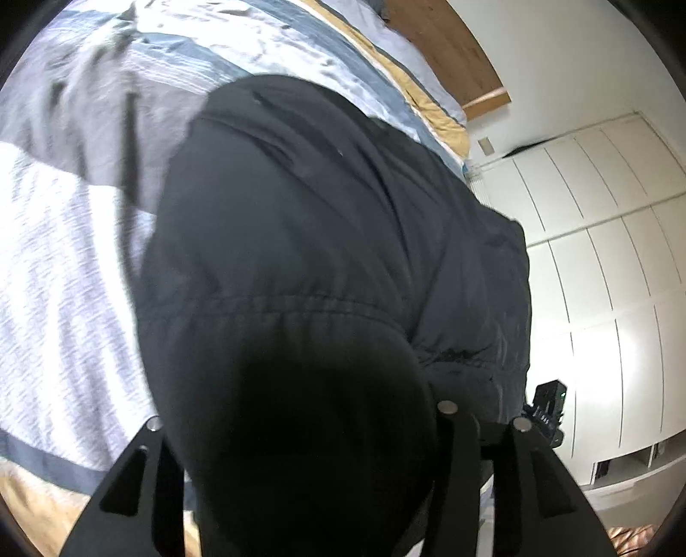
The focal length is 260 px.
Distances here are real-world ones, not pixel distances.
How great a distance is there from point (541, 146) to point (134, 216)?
227.2 cm

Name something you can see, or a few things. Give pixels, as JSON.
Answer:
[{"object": "wooden headboard", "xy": [463, 56]}, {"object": "large black padded jacket", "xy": [326, 240]}, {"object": "striped bed cover", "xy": [56, 274]}]

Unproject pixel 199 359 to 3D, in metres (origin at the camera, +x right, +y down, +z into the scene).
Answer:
(-0.044, 0.022, 0.071)

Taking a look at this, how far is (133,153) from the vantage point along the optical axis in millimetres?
115

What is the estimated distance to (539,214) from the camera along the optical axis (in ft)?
4.214

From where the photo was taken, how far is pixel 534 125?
120.1cm

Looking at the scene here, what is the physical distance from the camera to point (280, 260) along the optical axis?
8.9cm

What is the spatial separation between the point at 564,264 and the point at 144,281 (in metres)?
1.700

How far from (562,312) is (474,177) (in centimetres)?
122.4

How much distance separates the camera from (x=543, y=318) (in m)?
1.123

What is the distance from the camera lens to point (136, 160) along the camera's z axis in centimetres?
11.7

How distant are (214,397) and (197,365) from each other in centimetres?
1.2

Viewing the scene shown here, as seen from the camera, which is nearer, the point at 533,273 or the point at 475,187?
the point at 533,273

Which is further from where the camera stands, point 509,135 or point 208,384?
point 509,135

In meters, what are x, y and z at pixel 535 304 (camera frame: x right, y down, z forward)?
(1.096, 0.095, 1.185)

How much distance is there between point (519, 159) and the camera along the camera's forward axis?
1467 mm

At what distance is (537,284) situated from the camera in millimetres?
1206

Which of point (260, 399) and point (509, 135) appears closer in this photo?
point (260, 399)
